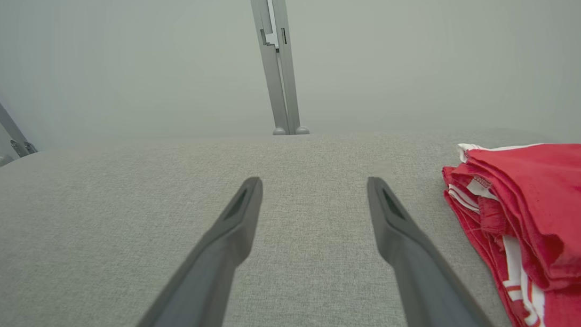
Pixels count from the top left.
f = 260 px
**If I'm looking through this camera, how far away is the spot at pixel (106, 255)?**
10.9 inches

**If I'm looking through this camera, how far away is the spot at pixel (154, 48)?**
28.1 inches

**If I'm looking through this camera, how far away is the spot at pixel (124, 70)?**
30.3 inches

